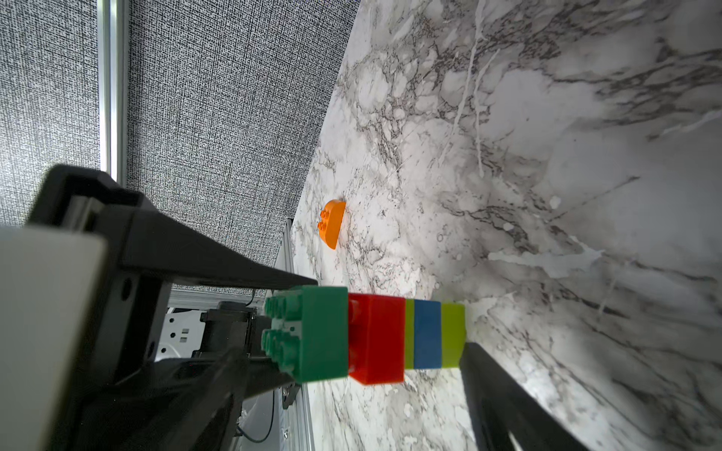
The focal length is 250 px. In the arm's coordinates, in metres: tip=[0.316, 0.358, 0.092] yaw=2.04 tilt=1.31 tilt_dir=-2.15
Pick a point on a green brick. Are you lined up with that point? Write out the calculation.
Green brick: at (311, 332)
Going straight down, the gripper lands at: (494, 367)
Offset right in the image ≈ -0.008 m
Offset up in the image ≈ 0.009 m
Image right, in the arm's axes = (cos(yaw), sin(yaw)) = (cos(2.04), sin(2.04)) = (-0.452, 0.892)
Image up, in the arm's axes = (-sin(yaw), cos(yaw)) = (-0.892, -0.452)
Move = offset right × image right + offset up × image up = -0.008 × (-0.452, 0.892) + 0.009 × (-0.892, -0.452) = (-0.004, -0.011) m
Target = tip + move = (0.316, 0.358) + (-0.004, -0.011) = (0.312, 0.347) m
Length of the move = √((-0.004)² + (-0.011)²) = 0.012 m
Lined up (within 0.02 m)? 0.012 < 0.02, so yes
